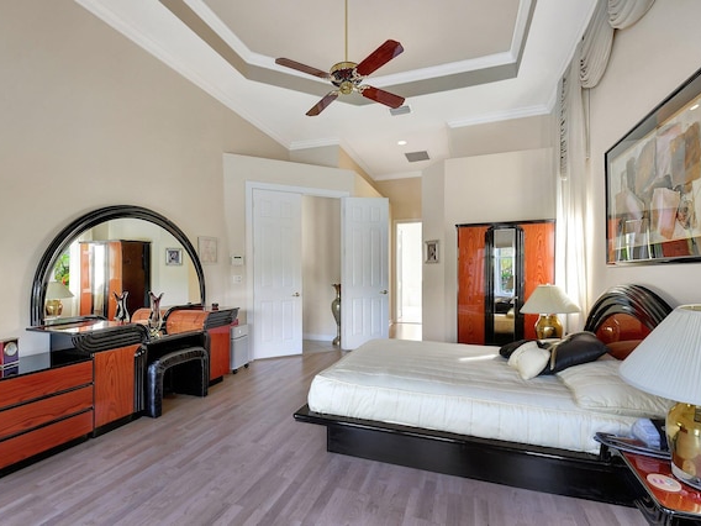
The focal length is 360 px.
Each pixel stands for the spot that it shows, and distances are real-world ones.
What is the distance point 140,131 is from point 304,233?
11.5 feet

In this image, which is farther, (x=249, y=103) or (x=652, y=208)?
(x=249, y=103)

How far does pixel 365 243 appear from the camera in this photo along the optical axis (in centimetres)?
584

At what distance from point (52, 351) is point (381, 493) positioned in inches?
107

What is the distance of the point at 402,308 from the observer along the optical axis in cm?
996

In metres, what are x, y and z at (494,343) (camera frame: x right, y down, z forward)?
(1.71, 0.97, 4.37)

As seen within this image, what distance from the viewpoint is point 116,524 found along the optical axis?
183 centimetres

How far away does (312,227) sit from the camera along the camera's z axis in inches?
263

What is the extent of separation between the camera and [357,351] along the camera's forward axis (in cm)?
314

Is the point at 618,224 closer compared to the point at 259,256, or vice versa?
the point at 618,224

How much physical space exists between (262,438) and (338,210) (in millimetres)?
4417

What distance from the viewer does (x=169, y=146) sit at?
153 inches

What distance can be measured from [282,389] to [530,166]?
13.0 feet

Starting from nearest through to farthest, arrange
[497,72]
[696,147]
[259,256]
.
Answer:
1. [696,147]
2. [497,72]
3. [259,256]

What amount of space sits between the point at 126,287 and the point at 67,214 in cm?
82

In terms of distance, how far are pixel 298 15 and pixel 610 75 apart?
2648 millimetres

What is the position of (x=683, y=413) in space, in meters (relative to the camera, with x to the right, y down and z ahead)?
(1.16, 0.53, 1.30)

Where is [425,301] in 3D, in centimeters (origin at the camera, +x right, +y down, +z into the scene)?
(107, 57, 526)

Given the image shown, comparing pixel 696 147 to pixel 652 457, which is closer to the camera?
pixel 652 457

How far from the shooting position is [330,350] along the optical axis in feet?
18.9

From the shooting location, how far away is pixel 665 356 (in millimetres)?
1232

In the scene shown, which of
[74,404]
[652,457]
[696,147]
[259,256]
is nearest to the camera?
[652,457]

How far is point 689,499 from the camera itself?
48.1 inches
